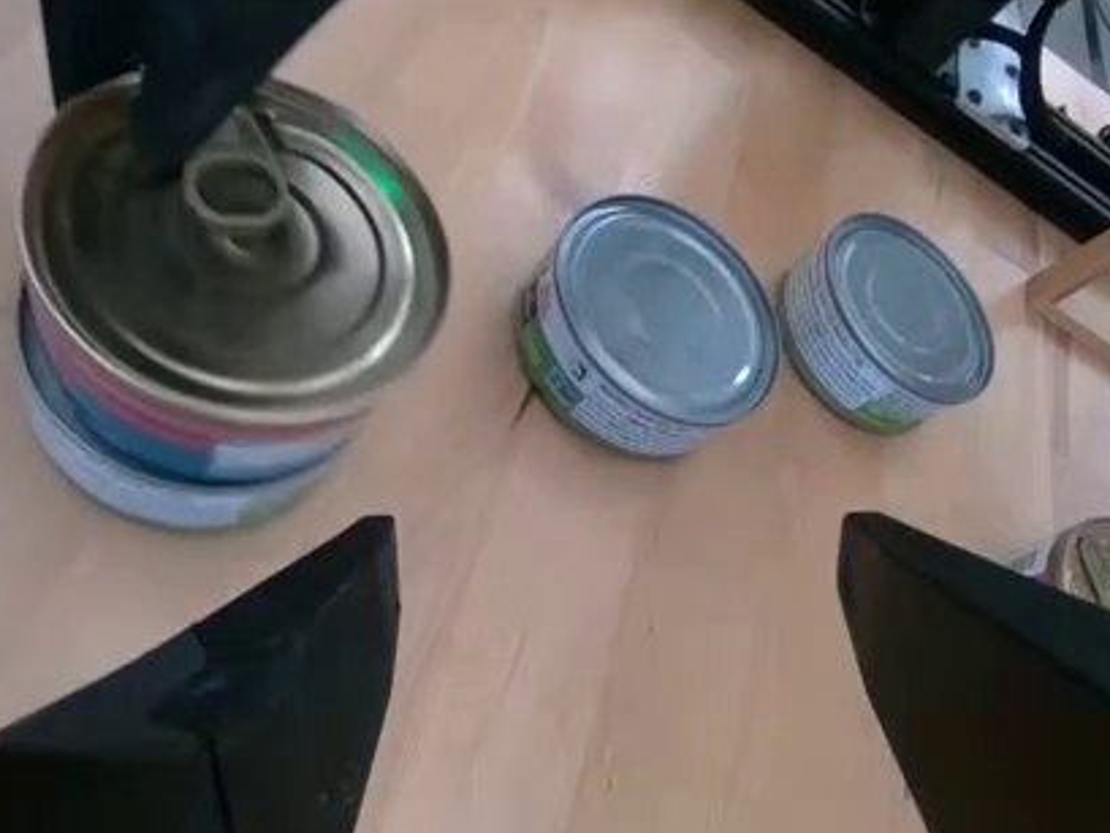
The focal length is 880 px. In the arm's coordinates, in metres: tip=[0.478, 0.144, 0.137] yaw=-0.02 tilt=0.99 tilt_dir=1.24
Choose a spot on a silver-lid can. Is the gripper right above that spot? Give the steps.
Silver-lid can: pixel (240, 283)
Where the gripper would land: (343, 762)
Error right in the image ≈ -0.050 m
Error up in the image ≈ 0.073 m
Image right, in the arm's axes = (cos(yaw), sin(yaw)) = (cos(-0.02), sin(-0.02)) = (1.000, -0.020)
Image up, in the arm's axes = (-sin(yaw), cos(yaw)) = (0.020, 1.000)
Move = error right × image right + error up × image up = -0.050 × (1.000, -0.020) + 0.073 × (0.020, 1.000) = (-0.049, 0.074) m
Target = tip + move = (0.478, 0.144) + (-0.049, 0.074) = (0.429, 0.218) m
Distance to move = √((-0.049)² + 0.074²) = 0.089 m
Lined up (within 0.02 m)? 0.089 ≥ 0.02, so no
